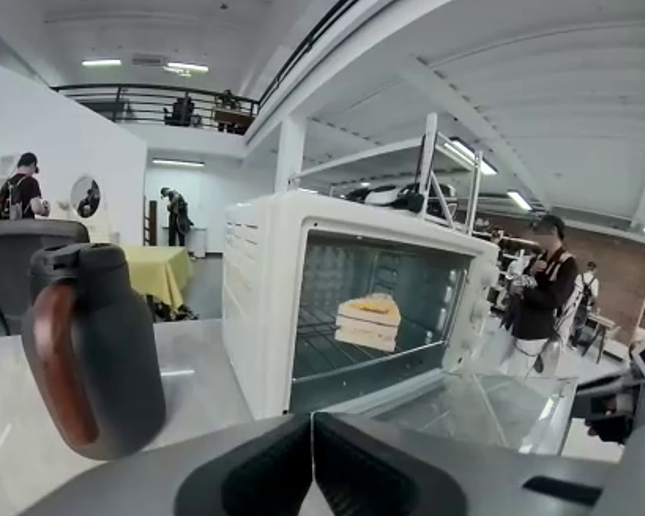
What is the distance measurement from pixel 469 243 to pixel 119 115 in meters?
6.035

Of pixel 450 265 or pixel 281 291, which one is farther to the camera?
pixel 450 265

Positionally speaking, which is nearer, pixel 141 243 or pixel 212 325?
pixel 212 325

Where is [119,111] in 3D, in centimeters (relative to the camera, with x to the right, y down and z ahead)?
(-384.7, -305.2, 351.6)

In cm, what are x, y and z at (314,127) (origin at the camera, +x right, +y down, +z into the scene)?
(-10.7, -204.2, 357.9)

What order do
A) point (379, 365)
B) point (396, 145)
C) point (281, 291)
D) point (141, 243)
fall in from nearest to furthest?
point (281, 291)
point (379, 365)
point (396, 145)
point (141, 243)

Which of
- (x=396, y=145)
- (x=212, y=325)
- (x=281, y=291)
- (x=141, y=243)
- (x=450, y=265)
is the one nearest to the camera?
(x=281, y=291)

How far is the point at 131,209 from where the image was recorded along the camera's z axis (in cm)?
277.0

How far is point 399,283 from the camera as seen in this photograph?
49.1cm

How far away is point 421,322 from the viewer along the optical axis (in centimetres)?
43.1

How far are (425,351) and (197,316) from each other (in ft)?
7.547

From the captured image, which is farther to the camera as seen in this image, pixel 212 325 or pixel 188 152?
pixel 188 152

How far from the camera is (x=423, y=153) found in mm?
1243

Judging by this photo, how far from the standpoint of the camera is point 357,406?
27.7 centimetres

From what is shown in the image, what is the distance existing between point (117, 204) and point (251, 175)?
10.632ft

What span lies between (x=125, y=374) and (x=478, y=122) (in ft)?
11.199

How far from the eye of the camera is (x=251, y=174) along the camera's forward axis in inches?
215.61

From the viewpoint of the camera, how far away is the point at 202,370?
1.115ft

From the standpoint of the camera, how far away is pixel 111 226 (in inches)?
104.00

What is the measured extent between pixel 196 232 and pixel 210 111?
2643 mm

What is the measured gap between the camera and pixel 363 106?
9.273 ft

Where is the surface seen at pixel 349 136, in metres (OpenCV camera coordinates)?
(0.445, -2.010, 3.829)

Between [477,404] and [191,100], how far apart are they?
616.3 centimetres
